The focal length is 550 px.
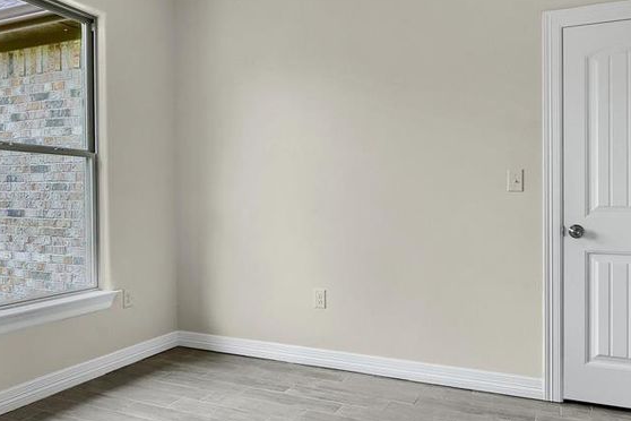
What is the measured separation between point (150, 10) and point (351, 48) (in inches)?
58.7

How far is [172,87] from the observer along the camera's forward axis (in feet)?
13.5

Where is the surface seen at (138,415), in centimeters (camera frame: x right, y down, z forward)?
(-91, 106, 281)

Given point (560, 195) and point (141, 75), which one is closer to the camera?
point (560, 195)

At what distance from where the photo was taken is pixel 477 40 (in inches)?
128

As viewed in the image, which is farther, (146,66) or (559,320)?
(146,66)

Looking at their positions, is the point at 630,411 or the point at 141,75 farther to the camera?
the point at 141,75

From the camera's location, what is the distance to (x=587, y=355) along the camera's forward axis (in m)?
3.06

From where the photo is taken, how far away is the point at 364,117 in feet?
11.6

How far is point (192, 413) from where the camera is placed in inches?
112

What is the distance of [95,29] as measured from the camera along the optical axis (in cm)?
350

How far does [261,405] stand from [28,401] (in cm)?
127

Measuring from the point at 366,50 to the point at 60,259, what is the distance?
7.54 feet

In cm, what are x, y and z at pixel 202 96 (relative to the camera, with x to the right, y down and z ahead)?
(-84, -84, 405)

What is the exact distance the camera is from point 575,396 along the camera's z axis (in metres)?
3.08

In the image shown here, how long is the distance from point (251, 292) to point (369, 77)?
168 cm

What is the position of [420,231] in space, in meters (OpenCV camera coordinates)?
(0.63, 0.13, 3.42)

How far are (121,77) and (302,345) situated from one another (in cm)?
217

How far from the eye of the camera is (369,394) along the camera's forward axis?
10.5 ft

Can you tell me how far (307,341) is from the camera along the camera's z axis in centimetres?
375

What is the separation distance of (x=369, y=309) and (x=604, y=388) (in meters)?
1.33
